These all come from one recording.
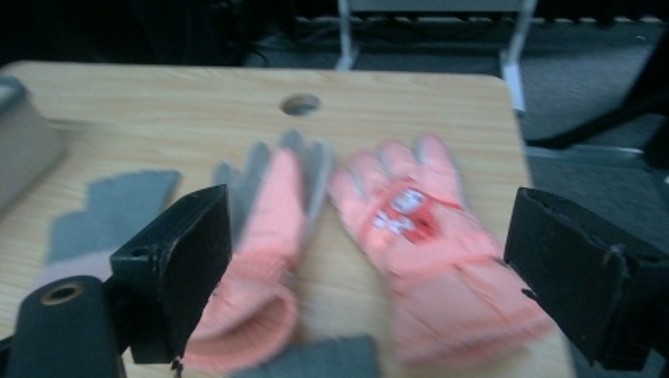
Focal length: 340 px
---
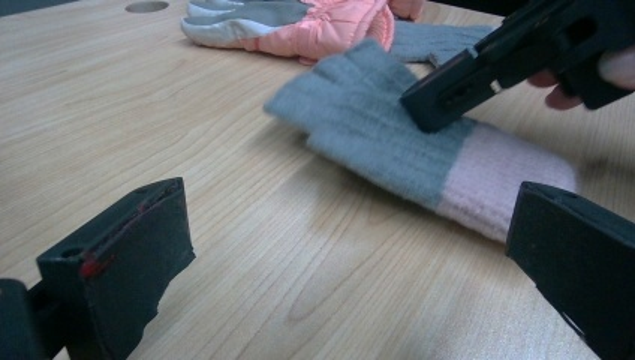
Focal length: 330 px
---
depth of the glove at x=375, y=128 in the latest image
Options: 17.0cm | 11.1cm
17.0cm

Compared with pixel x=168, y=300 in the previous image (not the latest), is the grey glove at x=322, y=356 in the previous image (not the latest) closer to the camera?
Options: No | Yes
No

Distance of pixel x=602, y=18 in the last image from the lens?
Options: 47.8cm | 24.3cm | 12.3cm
12.3cm

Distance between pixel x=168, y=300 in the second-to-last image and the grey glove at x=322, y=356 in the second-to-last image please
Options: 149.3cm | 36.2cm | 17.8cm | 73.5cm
17.8cm

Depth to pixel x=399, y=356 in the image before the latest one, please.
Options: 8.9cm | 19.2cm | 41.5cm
19.2cm

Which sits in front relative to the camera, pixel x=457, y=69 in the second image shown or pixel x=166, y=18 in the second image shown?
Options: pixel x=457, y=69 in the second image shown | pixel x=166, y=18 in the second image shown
pixel x=457, y=69 in the second image shown

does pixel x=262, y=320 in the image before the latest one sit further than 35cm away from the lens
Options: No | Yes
No

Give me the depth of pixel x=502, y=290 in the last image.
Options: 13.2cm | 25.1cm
13.2cm

